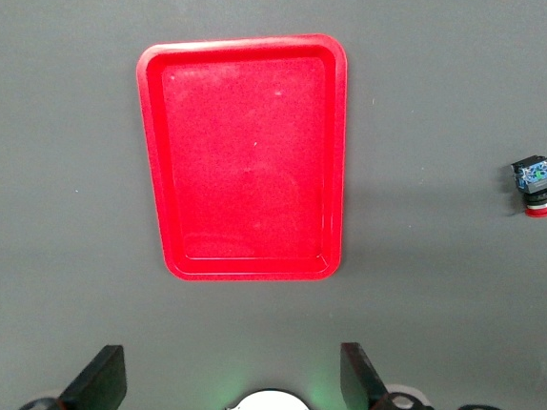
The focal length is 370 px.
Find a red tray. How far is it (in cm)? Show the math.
Position in the image: (245, 114)
Opposite edges: (241, 39), (246, 278)
Apparent size = sqrt((246 - 241)^2 + (278 - 39)^2) = 239 px
True size: about 33.2 cm
Distance = focal length * true size / apparent size = 370 * 33.2 / 239 = 51.4 cm
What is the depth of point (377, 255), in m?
0.565
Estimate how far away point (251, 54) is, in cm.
46.6
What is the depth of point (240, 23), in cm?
46.3
